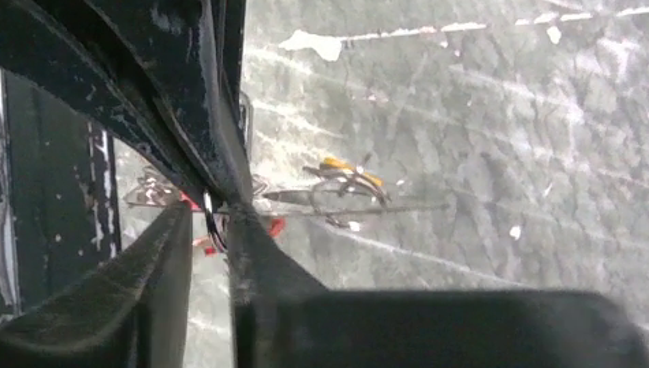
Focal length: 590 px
depth of pixel 589,179 Pixel 589,179 sits about 35.2 centimeters away.
How far from the camera would you say pixel 186,25 is? 9.4 centimeters from the camera.
What depth would a depth sensor at the camera report for pixel 18,140? 32.4 centimeters.
What depth would a depth sensor at the camera report for pixel 566,126? Estimated at 35.0 centimeters.
Say how far pixel 18,140 is from pixel 191,301. That's roughly 13.9 centimeters.
Please report the distance between the lens and pixel 435,190. Depth: 34.7 centimeters.
Is pixel 523,28 at less than 20 centimeters from the camera? Return a boolean. False
